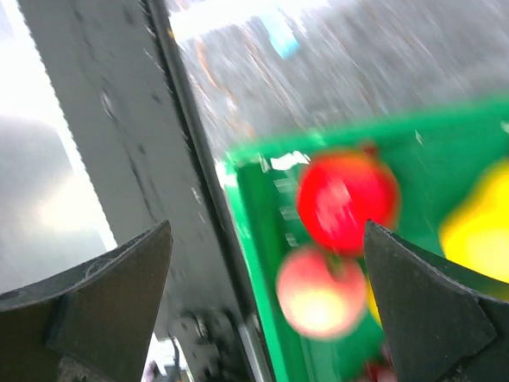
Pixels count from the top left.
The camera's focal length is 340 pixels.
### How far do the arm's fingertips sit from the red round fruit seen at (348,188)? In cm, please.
10.0cm

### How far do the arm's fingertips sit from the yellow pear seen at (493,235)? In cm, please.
17.6cm

